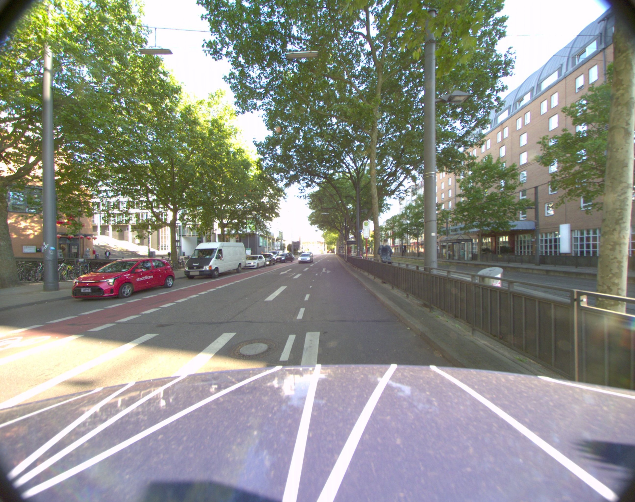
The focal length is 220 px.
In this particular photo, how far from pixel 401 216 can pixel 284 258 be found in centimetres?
2719

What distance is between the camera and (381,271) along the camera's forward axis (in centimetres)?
918

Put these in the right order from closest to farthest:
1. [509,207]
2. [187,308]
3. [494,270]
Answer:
[187,308]
[494,270]
[509,207]

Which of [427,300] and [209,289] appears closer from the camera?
[427,300]

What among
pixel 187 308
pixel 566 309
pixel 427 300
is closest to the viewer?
pixel 566 309

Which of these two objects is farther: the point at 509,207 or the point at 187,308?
the point at 509,207

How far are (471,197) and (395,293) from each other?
21.4 m

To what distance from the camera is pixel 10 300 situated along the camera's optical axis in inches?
321

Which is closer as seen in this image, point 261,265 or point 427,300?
point 427,300

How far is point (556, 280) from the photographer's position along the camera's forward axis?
11789 millimetres

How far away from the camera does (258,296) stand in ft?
28.3

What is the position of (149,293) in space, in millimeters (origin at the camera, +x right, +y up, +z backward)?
(-7650, -1808, -10097)

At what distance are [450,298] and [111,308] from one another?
387 inches

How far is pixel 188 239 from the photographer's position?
6830cm

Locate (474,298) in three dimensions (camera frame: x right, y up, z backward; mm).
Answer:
(2327, -671, -3331)

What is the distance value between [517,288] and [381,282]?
6.19m

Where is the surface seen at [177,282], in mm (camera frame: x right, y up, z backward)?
(-8644, -1807, -13641)

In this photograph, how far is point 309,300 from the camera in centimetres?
764

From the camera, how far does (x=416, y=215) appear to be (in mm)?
37066

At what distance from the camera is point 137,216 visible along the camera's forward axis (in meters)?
24.6

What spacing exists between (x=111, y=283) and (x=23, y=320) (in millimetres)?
2096

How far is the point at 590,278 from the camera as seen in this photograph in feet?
37.4

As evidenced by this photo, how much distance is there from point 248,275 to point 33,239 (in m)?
31.5
